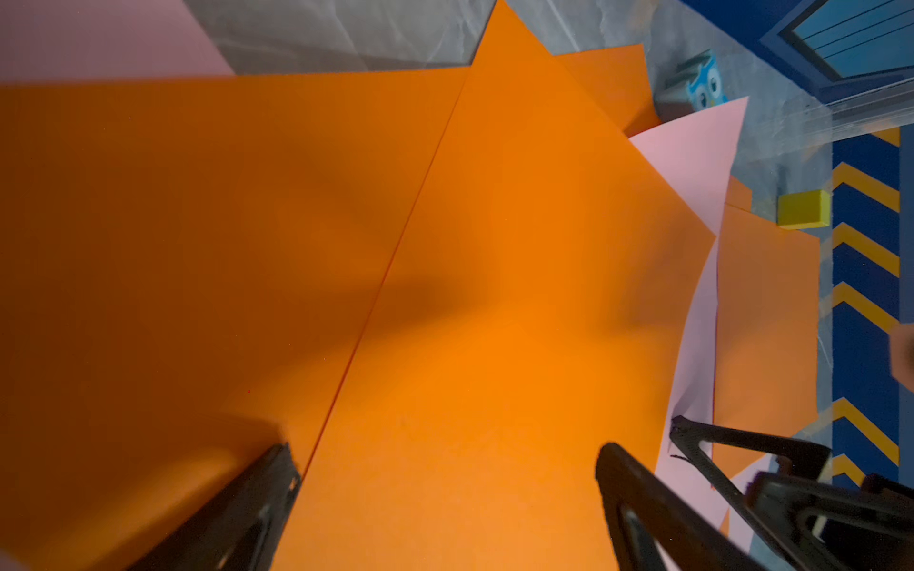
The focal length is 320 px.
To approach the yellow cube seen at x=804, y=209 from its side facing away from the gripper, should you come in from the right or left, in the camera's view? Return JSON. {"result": "right"}
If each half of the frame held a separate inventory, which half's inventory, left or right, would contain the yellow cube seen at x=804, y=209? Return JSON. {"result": "right"}
